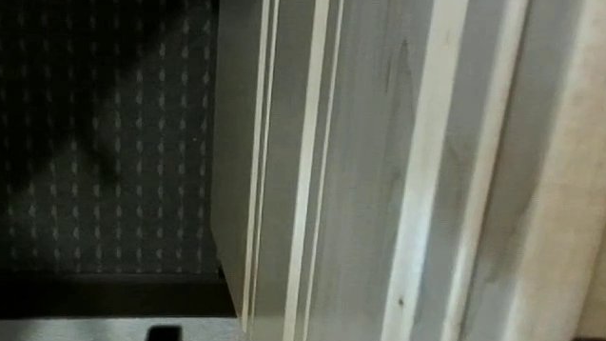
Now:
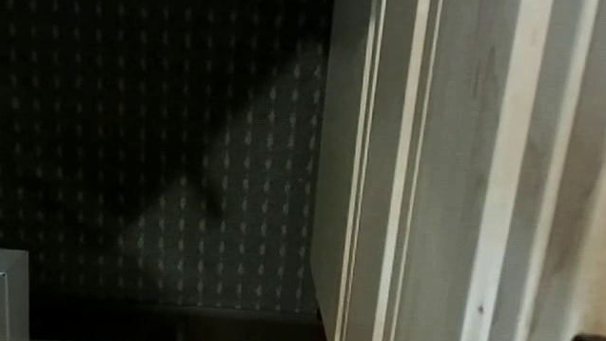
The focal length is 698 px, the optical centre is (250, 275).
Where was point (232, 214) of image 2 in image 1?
[127, 177]
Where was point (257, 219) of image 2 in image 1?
[154, 181]
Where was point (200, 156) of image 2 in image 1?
[90, 118]
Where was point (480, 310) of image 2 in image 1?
[401, 302]
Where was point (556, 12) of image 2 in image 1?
[476, 16]
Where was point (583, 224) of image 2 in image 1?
[514, 239]
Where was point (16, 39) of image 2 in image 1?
out of view
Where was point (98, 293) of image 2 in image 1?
out of view
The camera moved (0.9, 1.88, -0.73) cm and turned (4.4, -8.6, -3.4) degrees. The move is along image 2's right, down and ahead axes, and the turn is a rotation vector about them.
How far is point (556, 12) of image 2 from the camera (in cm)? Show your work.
In image 1: (476, 16)
Lens distortion: small
With the camera's turn undone = (476, 16) rotated by (-4.4, 8.6, 3.4) degrees = (605, 78)
Shift in y = 78 - 12 = 66 px
Pixels from centre = 78 - 275 = -197 px
Depth = (focal length × move down - pixels from centre × move ahead) / shift = (698 × 1.88 - (-197) × (-0.73)) / 66 = (1312.24 - 143.81) / 66 = 1168.43 / 66 = 17.7 cm
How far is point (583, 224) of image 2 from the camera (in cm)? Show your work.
In image 1: (514, 239)
Lens distortion: small
With the camera's turn undone = (514, 239) rotated by (-4.4, 8.6, 3.4) degrees = (642, 312)
Shift in y = 312 - 224 = 88 px
Pixels from centre = 312 - 275 = 37 px
Depth = (focal length × move down - pixels from centre × move ahead) / shift = (698 × 1.88 - 37 × (-0.73)) / 88 = (1312.24 - (-27.01)) / 88 = 1339.25 / 88 = 15.2 cm
